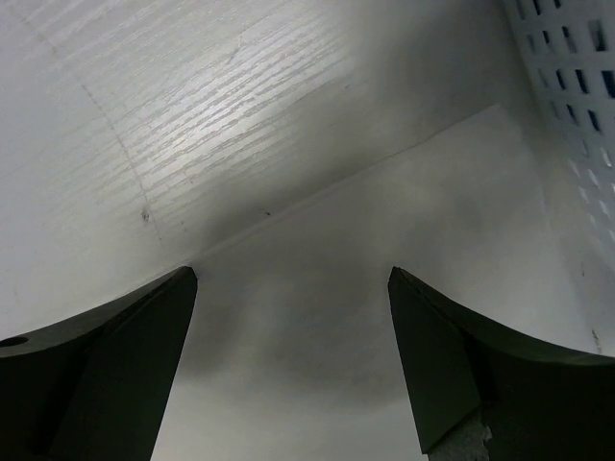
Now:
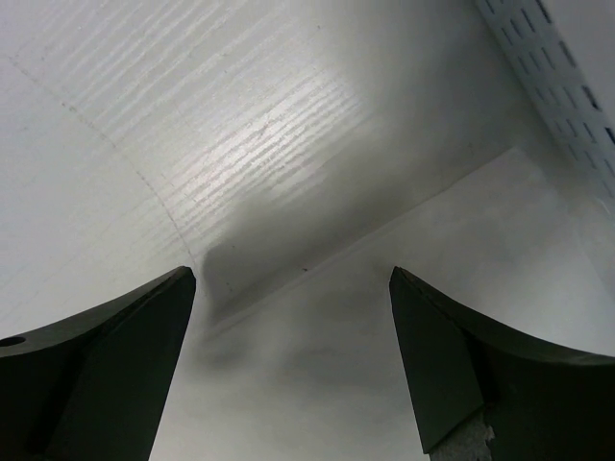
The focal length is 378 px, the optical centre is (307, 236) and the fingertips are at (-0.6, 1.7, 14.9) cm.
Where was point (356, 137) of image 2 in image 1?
[336, 74]
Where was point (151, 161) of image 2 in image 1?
[102, 76]
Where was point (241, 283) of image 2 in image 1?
[197, 224]
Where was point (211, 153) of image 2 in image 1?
[173, 73]
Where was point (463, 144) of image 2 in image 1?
[446, 95]
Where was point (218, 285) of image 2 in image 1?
[171, 224]
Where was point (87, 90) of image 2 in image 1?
out of view
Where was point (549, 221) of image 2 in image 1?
[520, 183]
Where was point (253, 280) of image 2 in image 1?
[210, 222]
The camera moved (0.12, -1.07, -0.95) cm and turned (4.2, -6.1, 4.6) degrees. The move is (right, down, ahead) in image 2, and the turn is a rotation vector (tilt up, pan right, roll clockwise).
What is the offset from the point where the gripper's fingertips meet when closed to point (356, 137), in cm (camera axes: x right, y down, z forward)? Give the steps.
In image 1: (336, 74)
Lens distortion: small
Corrected for the turn = (336, 74) rotated by (-4.2, 6.1, -4.6) degrees = (364, 101)
Shift in y = 101 - 137 = -36 px
Pixels from centre = 101 - 236 = -135 px
Depth = (focal length * move down - pixels from centre * move ahead) / shift = (378 * (-1.07) - (-135) * (-0.95)) / (-36) = (-404.46 - 128.25) / (-36) = -532.71 / (-36) = 14.8 cm
Right of the camera = (x - centre x) * depth / focal length = (356 - 307) * 14.8 / 378 = 1.9 cm
Down from the camera = (y - centre y) * depth / focal length = (137 - 236) * 14.8 / 378 = -3.9 cm
Offset = (right, down, depth) - fingertips = (1.9, -3.9, 14.8) - (-0.6, 1.7, 14.9) = (2.5, -5.6, -0.1) cm
Between the fingers? no
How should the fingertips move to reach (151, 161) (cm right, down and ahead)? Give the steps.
In image 1: (102, 76)
Lens distortion: small
Corrected for the turn = (102, 76) rotated by (-4.2, 6.1, -4.6) degrees = (146, 129)
Shift in y = 129 - 161 = -32 px
Pixels from centre = 129 - 236 = -107 px
Depth = (focal length * move down - pixels from centre * move ahead) / shift = (378 * (-1.07) - (-107) * (-0.95)) / (-32) = (-404.46 - 101.65) / (-32) = -506.11 / (-32) = 15.8 cm
Right of the camera = (x - centre x) * depth / focal length = (151 - 307) * 15.8 / 378 = -6.5 cm
Down from the camera = (y - centre y) * depth / focal length = (161 - 236) * 15.8 / 378 = -3.1 cm
Offset = (right, down, depth) - fingertips = (-6.5, -3.1, 15.8) - (-0.6, 1.7, 14.9) = (-5.9, -4.8, 0.9) cm
Between the fingers? no
